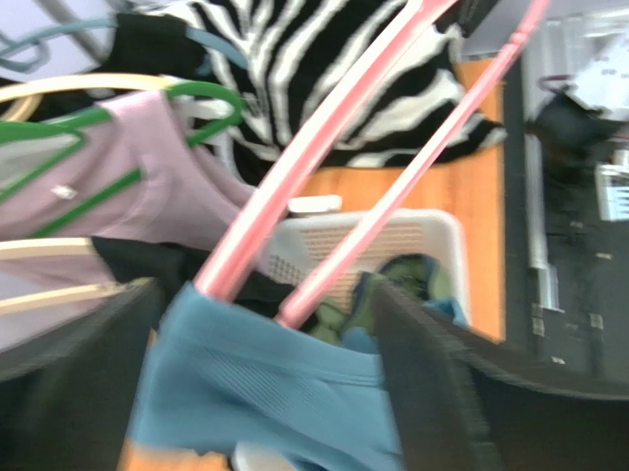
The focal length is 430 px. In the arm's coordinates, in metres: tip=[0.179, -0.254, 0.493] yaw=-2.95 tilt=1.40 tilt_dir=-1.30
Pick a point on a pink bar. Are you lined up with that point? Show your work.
Pink bar: at (227, 267)
Going straight down, the gripper lands at: (424, 424)
Error right in the image: about -0.015 m
Error up in the image: about 0.012 m
Image right, in the arm's axes = (cos(yaw), sin(yaw)) = (cos(-2.95), sin(-2.95)) = (-0.982, -0.190)
Image up, in the arm's axes = (-sin(yaw), cos(yaw)) = (0.190, -0.982)
Move = error right * image right + error up * image up = -0.015 * (-0.982, -0.190) + 0.012 * (0.190, -0.982) = (0.017, -0.009) m
Target = tip + move = (0.179, -0.254) + (0.017, -0.009) = (0.196, -0.263) m
Distance to move = sqrt(0.017^2 + (-0.009)^2) = 0.019 m
Lined up (within 0.02 m)? 0.019 < 0.02, so yes
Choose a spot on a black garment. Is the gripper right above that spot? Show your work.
Black garment: at (137, 259)
Going straight down, the gripper lands at: (424, 424)
Error right in the image: about -0.178 m
Error up in the image: about 0.105 m
Image right, in the arm's axes = (cos(yaw), sin(yaw)) = (cos(-2.95), sin(-2.95)) = (-0.982, -0.190)
Image up, in the arm's axes = (-sin(yaw), cos(yaw)) = (0.190, -0.982)
Move = error right * image right + error up * image up = -0.178 * (-0.982, -0.190) + 0.105 * (0.190, -0.982) = (0.195, -0.069) m
Target = tip + move = (0.179, -0.254) + (0.195, -0.069) = (0.374, -0.323) m
Distance to move = sqrt(0.195^2 + (-0.069)^2) = 0.207 m
Lined up (within 0.02 m)? 0.207 >= 0.02, so no
